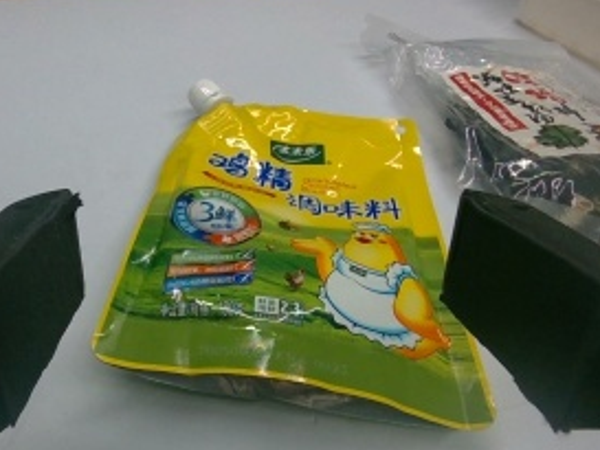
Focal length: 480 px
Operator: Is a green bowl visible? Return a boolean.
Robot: False
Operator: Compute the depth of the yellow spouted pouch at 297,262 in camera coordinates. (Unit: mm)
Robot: 202
